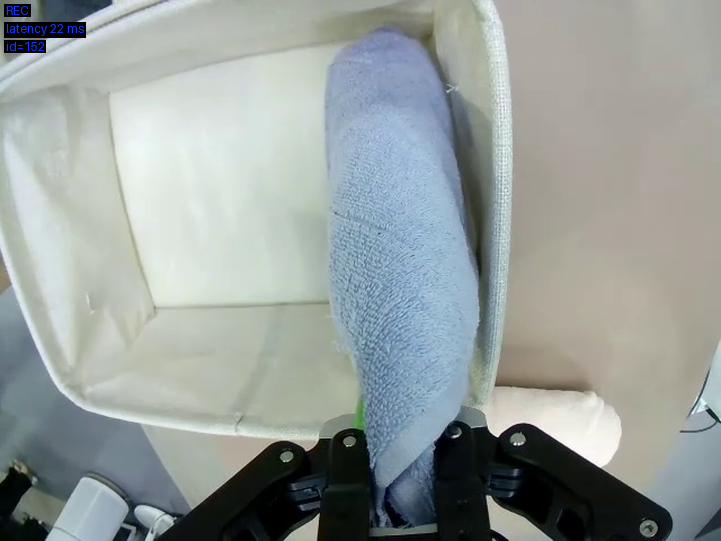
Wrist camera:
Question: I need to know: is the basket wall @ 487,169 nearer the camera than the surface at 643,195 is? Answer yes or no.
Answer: yes

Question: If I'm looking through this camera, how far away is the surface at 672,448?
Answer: 40 cm

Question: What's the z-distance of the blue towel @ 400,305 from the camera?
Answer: 11 cm

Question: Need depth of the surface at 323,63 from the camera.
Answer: 25 cm

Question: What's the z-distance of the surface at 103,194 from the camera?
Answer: 27 cm

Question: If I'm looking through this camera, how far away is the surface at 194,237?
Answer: 32 cm

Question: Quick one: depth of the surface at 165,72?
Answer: 25 cm

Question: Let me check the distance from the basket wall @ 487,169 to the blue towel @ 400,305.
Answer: 8 cm

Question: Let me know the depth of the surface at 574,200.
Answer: 28 cm

